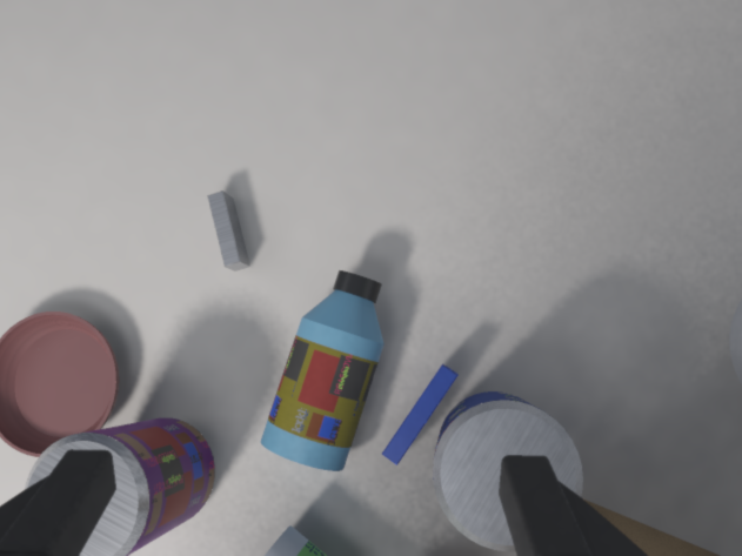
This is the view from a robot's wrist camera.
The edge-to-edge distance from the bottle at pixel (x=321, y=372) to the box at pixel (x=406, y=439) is 2 cm.
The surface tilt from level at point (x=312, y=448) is 19°.
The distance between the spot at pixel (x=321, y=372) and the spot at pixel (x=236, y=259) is 11 cm.
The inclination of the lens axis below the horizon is 80°.
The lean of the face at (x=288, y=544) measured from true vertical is 23°.
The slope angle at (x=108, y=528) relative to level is 0°.
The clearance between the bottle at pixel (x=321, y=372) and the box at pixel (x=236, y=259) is 6 cm.
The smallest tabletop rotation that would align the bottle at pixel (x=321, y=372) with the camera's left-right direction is 72°.
